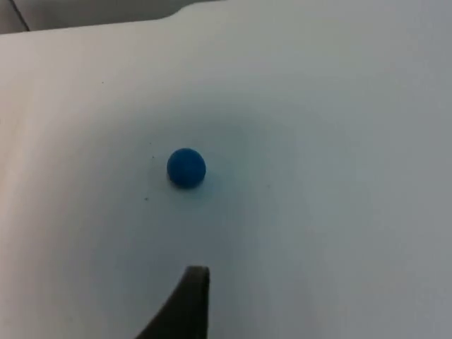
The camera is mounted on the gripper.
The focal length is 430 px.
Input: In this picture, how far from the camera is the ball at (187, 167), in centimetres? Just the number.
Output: 45.3
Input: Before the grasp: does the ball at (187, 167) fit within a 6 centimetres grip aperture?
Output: Yes.
